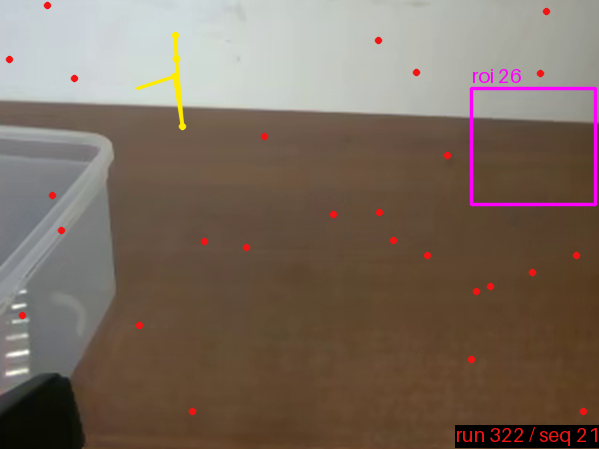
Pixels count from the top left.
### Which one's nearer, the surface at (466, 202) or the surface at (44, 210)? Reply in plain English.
Of the surface at (466, 202) and the surface at (44, 210), the lower depth value goes to the surface at (44, 210).

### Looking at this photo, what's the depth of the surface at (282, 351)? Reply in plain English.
The photo places the surface at (282, 351) at a depth of 13.8 inches.

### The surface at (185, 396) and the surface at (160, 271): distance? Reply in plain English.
The direct distance between the surface at (185, 396) and the surface at (160, 271) works out to 4.2 inches.

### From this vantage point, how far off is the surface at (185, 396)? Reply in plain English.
The depth at the surface at (185, 396) is 12.8 inches.

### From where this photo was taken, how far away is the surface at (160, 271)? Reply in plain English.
As far as I can tell, the surface at (160, 271) is 16.1 inches from the camera.

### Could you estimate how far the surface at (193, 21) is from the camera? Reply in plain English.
The range from the camera to the surface at (193, 21) is 23.2 inches.

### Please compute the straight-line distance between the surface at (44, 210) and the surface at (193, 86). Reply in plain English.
In the real scene, the surface at (44, 210) and the surface at (193, 86) are separated by 11.5 inches, point to point.

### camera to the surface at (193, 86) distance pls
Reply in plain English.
In this image, the depth of the surface at (193, 86) is roughly 24.6 inches.

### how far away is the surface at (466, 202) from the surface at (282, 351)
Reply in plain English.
The direct distance between the surface at (282, 351) and the surface at (466, 202) works out to 8.4 inches.

